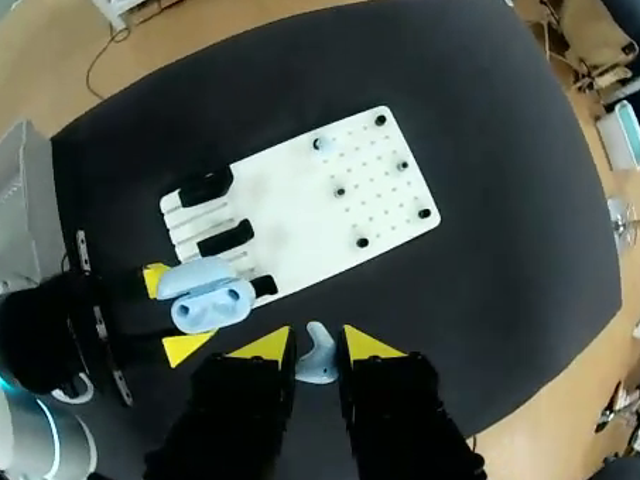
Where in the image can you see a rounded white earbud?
[315,359]

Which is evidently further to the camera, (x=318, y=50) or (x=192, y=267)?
(x=318, y=50)

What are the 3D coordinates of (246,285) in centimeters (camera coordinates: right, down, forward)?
(-4.2, 2.6, 16.5)

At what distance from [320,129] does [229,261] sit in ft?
0.597

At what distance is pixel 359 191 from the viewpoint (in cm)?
32.9

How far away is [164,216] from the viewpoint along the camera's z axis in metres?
0.323

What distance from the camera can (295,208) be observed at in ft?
1.067

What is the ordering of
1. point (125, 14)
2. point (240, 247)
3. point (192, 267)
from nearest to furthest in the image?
1. point (192, 267)
2. point (240, 247)
3. point (125, 14)

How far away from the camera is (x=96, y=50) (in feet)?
3.452

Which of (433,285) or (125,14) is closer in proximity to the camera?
(433,285)

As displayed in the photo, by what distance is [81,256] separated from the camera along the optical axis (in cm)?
16.7

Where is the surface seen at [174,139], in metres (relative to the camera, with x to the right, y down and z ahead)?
(-0.183, -0.124, 0.328)

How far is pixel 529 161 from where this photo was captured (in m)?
0.347

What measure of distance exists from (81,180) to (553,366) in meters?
0.781

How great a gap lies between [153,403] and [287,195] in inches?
13.28

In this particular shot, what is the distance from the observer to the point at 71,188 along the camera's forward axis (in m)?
0.319

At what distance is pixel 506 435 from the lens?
3.287ft

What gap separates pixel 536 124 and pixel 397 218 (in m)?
0.289
